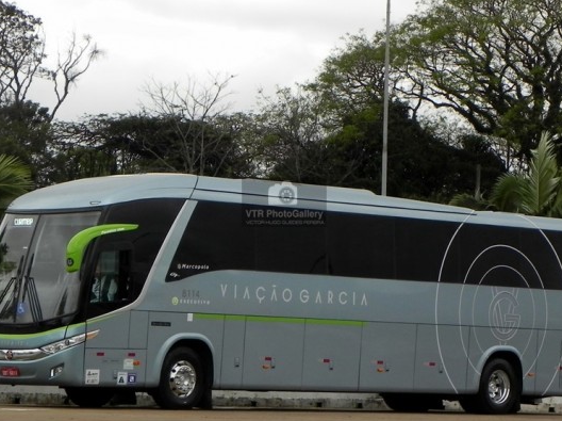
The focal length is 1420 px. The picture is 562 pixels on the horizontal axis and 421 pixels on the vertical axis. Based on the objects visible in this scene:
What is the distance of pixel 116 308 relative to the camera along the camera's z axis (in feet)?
62.8

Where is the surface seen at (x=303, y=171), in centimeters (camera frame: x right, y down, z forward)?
(97, -166, 5983)

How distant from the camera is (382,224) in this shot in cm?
2237

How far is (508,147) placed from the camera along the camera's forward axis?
206 ft

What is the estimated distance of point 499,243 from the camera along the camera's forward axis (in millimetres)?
24027

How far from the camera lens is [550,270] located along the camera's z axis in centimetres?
2476

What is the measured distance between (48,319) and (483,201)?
15892 mm

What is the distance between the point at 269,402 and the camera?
25303 millimetres

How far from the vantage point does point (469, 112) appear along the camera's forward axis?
62.8 m

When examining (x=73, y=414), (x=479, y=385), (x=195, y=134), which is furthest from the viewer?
(x=195, y=134)

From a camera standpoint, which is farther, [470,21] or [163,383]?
[470,21]

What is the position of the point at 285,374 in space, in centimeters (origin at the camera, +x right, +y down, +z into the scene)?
(7, 244, 2112)

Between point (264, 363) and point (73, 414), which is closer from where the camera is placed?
point (73, 414)

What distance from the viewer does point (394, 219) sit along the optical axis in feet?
74.1

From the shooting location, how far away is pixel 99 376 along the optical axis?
1894cm

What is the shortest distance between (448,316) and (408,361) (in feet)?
3.69

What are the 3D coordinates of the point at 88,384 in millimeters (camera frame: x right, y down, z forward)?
(-2554, 2307, 18848)

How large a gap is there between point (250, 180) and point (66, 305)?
3.67m

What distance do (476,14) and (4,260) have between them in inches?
1734

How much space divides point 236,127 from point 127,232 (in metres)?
42.0

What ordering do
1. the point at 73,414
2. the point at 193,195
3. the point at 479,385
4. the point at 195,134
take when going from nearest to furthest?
1. the point at 73,414
2. the point at 193,195
3. the point at 479,385
4. the point at 195,134

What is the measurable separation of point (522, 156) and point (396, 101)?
6279mm

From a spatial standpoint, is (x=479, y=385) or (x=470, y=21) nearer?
(x=479, y=385)
